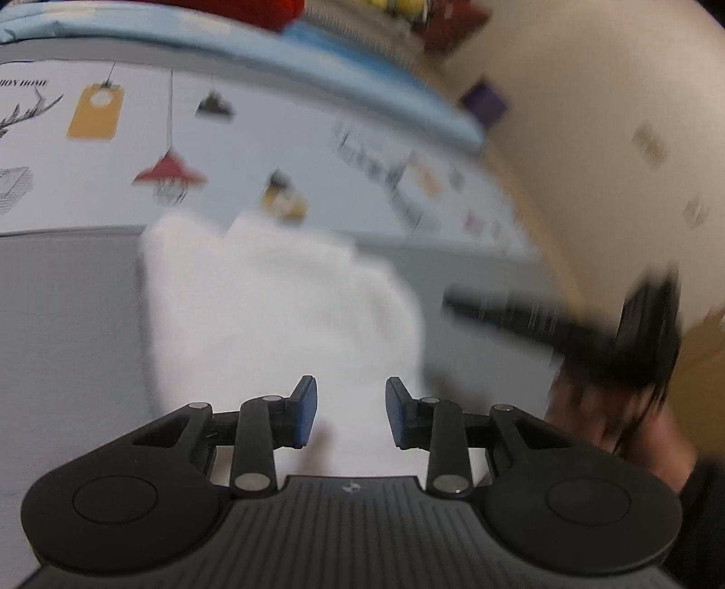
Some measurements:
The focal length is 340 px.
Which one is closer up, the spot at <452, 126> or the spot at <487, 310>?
the spot at <487, 310>
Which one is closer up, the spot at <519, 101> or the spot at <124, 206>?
the spot at <124, 206>
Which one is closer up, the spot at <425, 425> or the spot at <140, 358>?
the spot at <425, 425>
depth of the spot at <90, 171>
23.3 cm
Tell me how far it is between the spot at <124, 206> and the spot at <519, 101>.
168.3 cm
